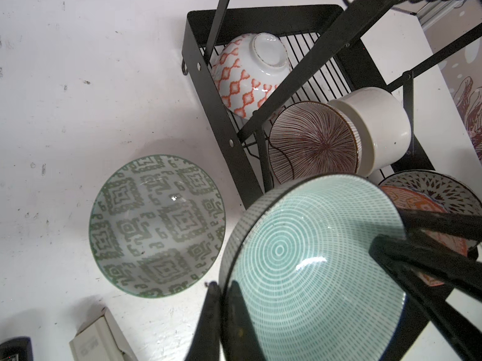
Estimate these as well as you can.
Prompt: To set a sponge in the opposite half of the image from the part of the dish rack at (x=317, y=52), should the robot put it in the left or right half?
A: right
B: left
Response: B: left

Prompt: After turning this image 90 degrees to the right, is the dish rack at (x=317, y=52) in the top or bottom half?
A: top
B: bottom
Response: B: bottom

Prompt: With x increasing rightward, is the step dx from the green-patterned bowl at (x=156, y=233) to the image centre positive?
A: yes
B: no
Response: A: yes

